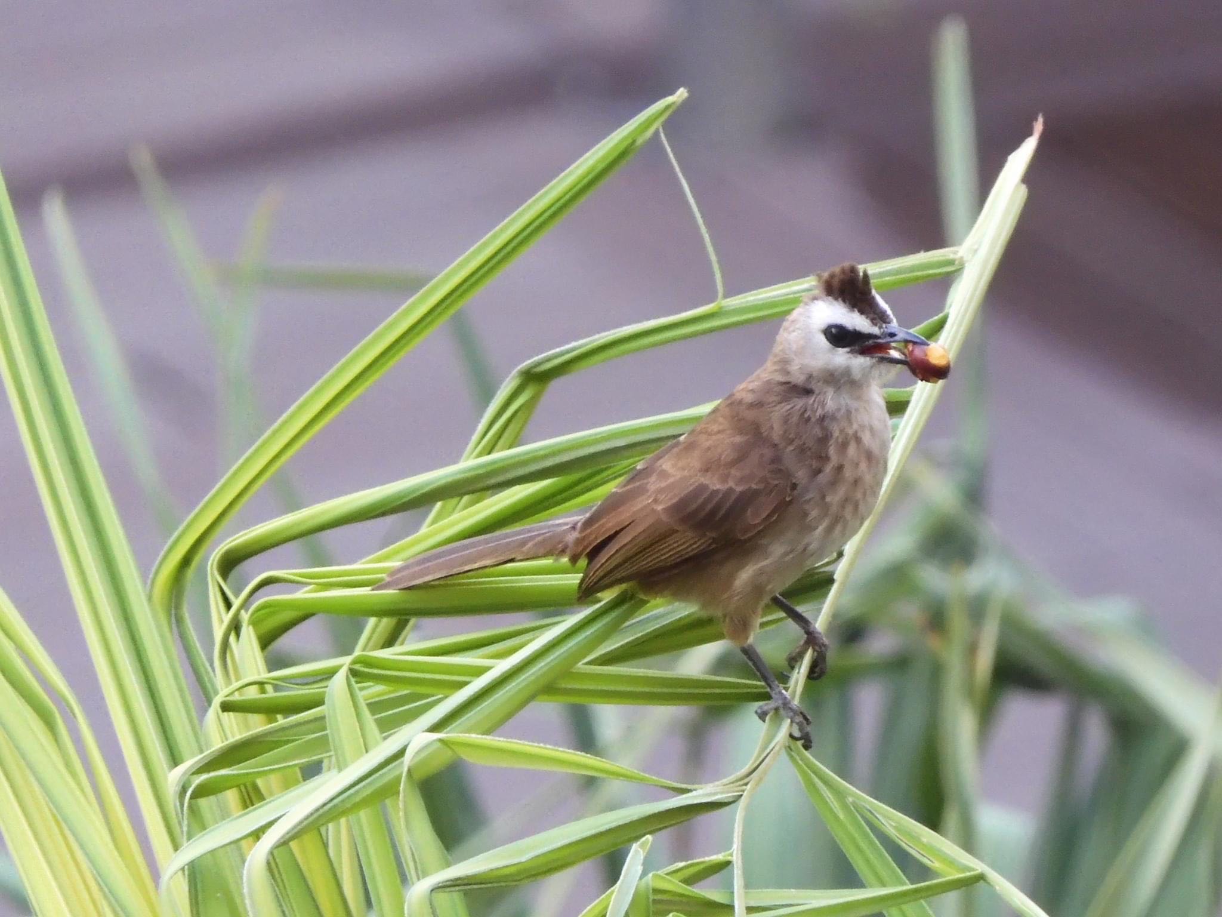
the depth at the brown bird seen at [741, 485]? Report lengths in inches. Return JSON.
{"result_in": 25.0}

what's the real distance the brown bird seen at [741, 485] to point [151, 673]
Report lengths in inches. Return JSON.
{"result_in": 7.9}

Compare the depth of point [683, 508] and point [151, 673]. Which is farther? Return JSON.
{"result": "point [683, 508]"}

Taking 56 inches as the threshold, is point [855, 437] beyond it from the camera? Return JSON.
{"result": false}

